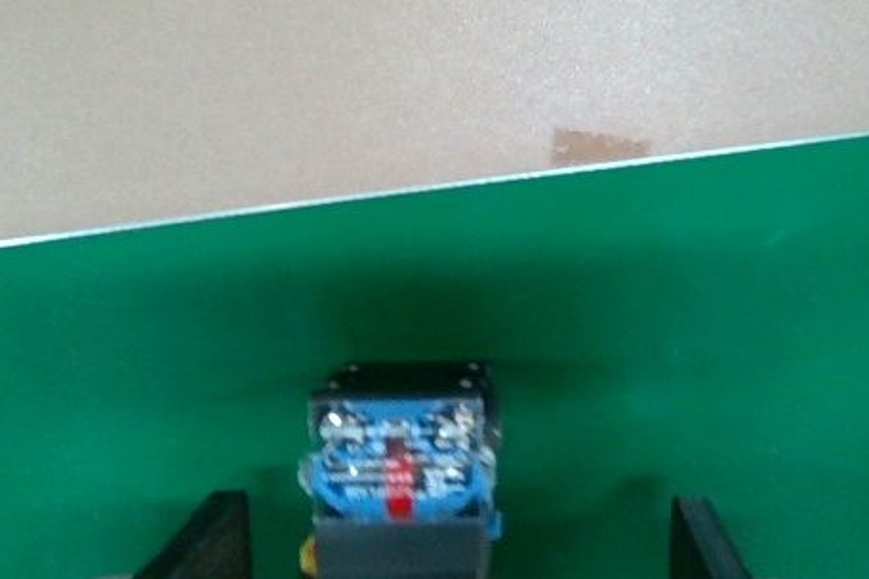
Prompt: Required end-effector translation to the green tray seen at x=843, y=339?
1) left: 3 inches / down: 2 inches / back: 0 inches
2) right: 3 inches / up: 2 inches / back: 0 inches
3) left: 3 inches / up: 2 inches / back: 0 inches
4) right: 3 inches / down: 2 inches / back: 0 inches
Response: 2) right: 3 inches / up: 2 inches / back: 0 inches

